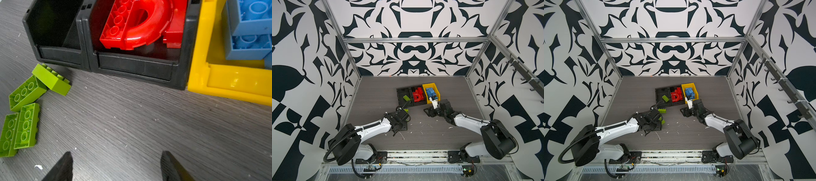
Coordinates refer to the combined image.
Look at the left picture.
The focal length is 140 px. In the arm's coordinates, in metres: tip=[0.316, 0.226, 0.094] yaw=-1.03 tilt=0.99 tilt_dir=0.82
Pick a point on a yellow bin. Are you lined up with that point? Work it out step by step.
Yellow bin: pixel (250, 82)
Going straight down, the gripper lands at: (143, 155)
Gap right in the picture ≈ 0.103 m
Gap up in the picture ≈ 0.050 m
Picture right, in the arm's axes = (cos(yaw), sin(yaw)) = (cos(-1.03), sin(-1.03)) = (0.515, -0.857)
Picture up, in the arm's axes = (-sin(yaw), cos(yaw)) = (0.857, 0.515)
Move = gap right · picture right + gap up · picture up = 0.103 · (0.515, -0.857) + 0.050 · (0.857, 0.515) = (0.096, -0.063) m
Target = tip + move = (0.316, 0.226) + (0.096, -0.063) = (0.412, 0.163) m
Length of the move = √(0.096² + (-0.063)²) = 0.115 m
Lined up (within 0.02 m)? 0.115 ≥ 0.02, so no
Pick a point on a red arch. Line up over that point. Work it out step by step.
Red arch: pixel (151, 17)
Going straight down, the gripper lands at: (143, 155)
Gap right in the picture ≈ 0.034 m
Gap up in the picture ≈ 0.140 m
Picture right, in the arm's axes = (cos(yaw), sin(yaw)) = (cos(-1.03), sin(-1.03)) = (0.515, -0.857)
Picture up, in the arm's axes = (-sin(yaw), cos(yaw)) = (0.857, 0.515)
Move = gap right · picture right + gap up · picture up = 0.034 · (0.515, -0.857) + 0.140 · (0.857, 0.515) = (0.137, 0.043) m
Target = tip + move = (0.316, 0.226) + (0.137, 0.043) = (0.453, 0.269) m
Length of the move = √(0.137² + 0.043²) = 0.144 m
Lined up before the move (within 0.02 m)? 0.144 ≥ 0.02, so no
